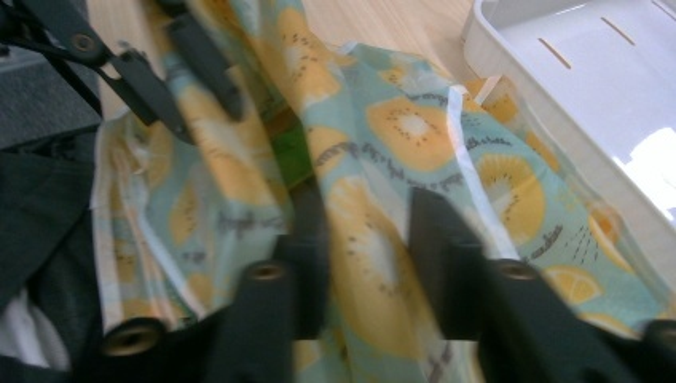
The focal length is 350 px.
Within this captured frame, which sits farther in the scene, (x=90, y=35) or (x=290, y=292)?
(x=90, y=35)

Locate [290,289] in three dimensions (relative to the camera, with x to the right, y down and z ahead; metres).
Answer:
(-0.009, 0.018, 0.065)

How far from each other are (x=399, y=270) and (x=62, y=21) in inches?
5.47

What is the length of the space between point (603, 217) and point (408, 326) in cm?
16.3

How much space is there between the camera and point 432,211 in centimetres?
8.9

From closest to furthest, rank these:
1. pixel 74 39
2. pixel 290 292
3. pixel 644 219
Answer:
pixel 290 292 < pixel 74 39 < pixel 644 219

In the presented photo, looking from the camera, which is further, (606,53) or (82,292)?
(606,53)

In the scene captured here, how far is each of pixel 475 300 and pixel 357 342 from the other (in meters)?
0.030

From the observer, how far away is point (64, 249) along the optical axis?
0.747ft

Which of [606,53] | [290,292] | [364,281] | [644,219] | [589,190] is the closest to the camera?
[290,292]

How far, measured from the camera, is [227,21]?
6.32 inches

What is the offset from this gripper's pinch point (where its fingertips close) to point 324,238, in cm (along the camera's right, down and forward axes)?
(-1.2, 0.5, -2.8)

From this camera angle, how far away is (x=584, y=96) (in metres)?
0.239

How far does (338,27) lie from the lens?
26.6 centimetres

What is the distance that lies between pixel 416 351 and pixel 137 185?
0.173 metres

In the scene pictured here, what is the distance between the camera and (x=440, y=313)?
0.078 meters

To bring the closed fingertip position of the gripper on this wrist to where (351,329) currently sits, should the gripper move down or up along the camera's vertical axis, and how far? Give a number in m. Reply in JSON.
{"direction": "down", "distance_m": 0.027}

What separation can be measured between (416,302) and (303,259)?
33 millimetres

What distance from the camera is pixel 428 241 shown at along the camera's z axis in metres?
0.086

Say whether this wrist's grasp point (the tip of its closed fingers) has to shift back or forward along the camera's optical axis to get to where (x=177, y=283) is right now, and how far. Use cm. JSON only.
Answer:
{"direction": "forward", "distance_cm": 5.5}

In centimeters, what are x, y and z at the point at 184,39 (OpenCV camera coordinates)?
(-4.1, -4.1, 9.3)

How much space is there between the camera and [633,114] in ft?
0.769

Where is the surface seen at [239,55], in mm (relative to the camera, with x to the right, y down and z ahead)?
(-46, -65, 165)

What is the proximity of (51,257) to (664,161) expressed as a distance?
398 mm

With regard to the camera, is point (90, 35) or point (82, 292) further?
point (82, 292)

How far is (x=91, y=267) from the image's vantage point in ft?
0.743

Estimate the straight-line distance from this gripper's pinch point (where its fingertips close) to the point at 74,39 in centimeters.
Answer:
11.6
